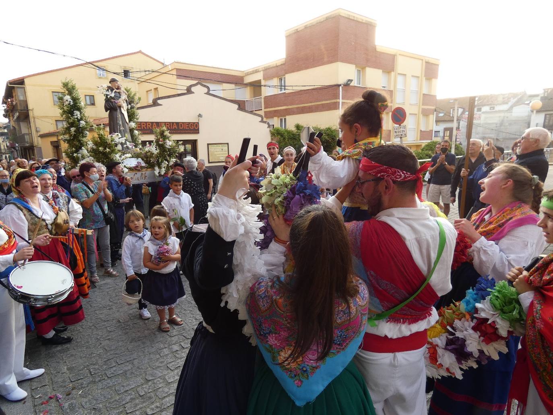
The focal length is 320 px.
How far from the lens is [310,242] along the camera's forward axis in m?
1.21

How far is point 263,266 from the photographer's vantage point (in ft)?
4.57

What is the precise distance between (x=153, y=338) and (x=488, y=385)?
3.33 metres

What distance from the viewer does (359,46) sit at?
70.0 feet

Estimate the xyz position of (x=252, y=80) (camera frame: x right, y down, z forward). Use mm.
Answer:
(-2022, -10885, 27266)

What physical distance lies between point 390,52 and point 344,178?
25.0m

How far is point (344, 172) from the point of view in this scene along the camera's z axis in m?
2.19

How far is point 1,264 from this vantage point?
2.70m

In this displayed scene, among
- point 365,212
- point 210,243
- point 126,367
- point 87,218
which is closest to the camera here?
point 210,243

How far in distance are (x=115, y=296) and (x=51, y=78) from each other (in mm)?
32087

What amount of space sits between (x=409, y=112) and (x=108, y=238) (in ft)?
83.8

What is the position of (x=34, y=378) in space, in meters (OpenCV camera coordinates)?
(-2.35, 1.67, 3.09)

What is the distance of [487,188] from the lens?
237 cm

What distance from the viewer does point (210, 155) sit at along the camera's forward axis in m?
18.1

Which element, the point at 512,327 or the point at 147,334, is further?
the point at 147,334

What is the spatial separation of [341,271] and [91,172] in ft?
18.4

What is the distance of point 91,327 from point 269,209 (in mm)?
3721

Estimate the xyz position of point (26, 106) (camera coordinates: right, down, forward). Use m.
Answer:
(-22.92, -9.22, 29.09)

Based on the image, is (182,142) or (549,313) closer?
(549,313)

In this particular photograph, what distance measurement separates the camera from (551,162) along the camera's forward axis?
82.2 ft

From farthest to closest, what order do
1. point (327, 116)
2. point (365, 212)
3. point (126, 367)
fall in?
point (327, 116), point (126, 367), point (365, 212)

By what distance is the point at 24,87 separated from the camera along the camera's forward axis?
28219 millimetres

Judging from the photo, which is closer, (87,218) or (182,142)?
(87,218)
